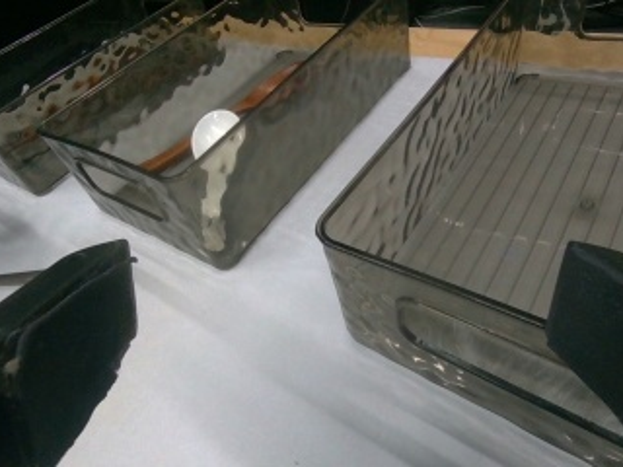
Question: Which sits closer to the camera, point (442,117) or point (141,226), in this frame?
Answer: point (442,117)

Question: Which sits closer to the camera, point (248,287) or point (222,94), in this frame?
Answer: point (248,287)

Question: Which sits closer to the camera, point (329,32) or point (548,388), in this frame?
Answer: point (548,388)

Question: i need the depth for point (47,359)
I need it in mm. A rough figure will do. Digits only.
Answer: 59

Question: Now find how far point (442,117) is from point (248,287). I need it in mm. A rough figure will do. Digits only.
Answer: 142

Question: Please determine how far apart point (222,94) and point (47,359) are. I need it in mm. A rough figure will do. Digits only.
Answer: 377

